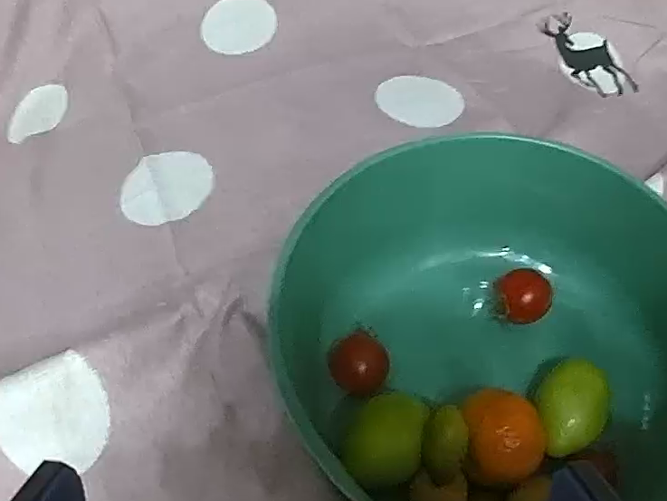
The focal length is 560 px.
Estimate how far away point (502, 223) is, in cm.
29.2
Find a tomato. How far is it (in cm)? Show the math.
Location: (357, 360)
Opposite edges: (336, 382), (382, 346)
Apparent size = √((382 − 336)² + (382 − 346)²) = 58 px
Physical size ≈ 2.7 cm
Depth = focal length × physical size / apparent size = 560 × 2.7 / 58 = 26.1 cm
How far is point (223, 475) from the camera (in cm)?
23.7
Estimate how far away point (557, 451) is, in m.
0.225
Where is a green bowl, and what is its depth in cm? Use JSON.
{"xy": [403, 245], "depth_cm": 29.1}
